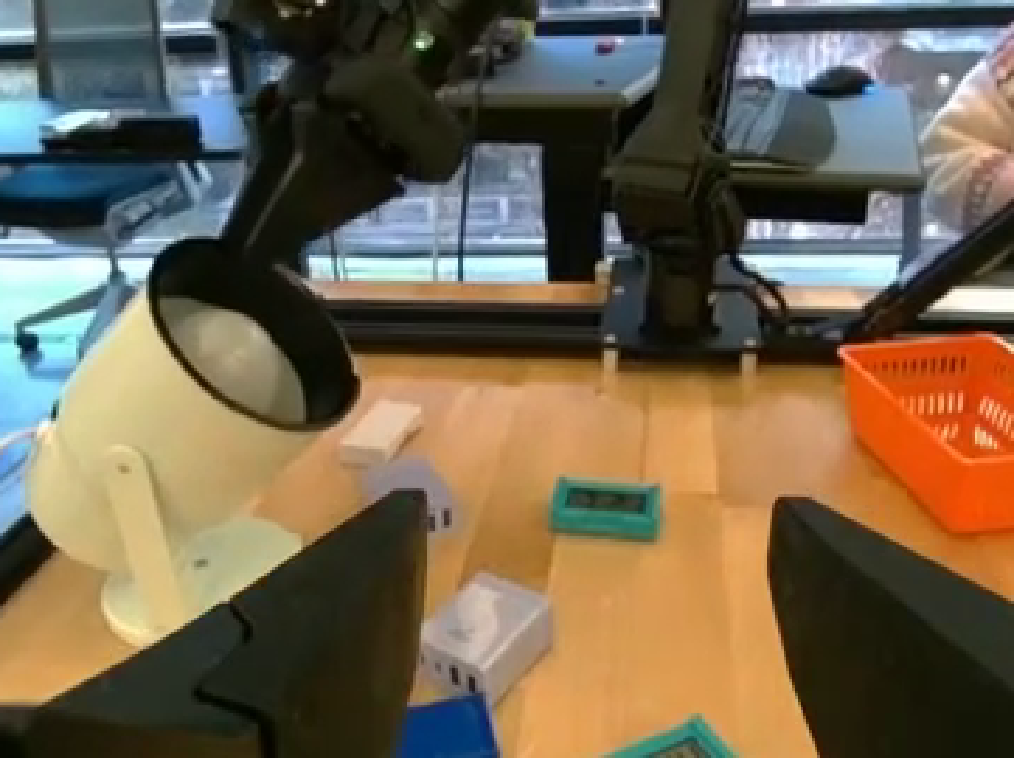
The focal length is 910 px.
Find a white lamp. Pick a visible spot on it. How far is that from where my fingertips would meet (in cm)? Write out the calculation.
Where the fingertips would meet: pixel (595, 533), depth ≈ 11.0 cm
White lamp: pixel (212, 380), depth ≈ 41.3 cm
Forward = object depth - fingertip depth = 41.3 - 11.0 = 30.3 cm
Right of the fingertips ≈ -14.6 cm
Down from the fingertips ≈ -1.6 cm
Distance = √(forward² + right² + down²) = √(30.3² + (-14.6)² + (-1.6)²) = 33.7 cm
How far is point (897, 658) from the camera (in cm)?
7.7
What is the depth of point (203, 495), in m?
0.412
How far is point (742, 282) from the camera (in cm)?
76.5
